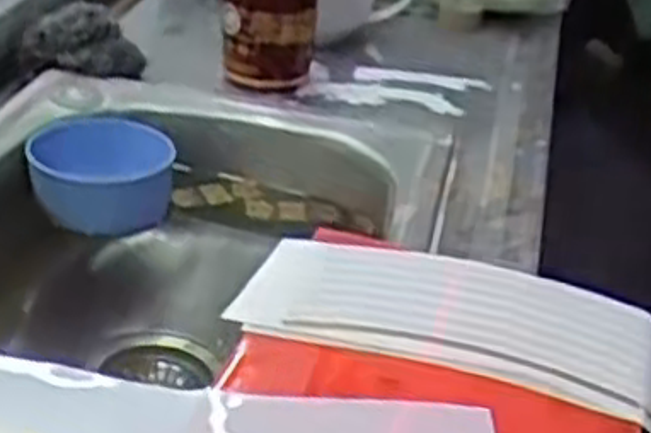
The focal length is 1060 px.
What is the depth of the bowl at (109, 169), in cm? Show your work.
Opposite edges: (27, 171), (174, 171)
Physical size ≈ 11.4 cm
Size in pixels = 174 - 27 = 147 px
Distance from the camera = focal length × physical size / size in pixels = 1060 × 11.4 / 147 = 82.2 cm
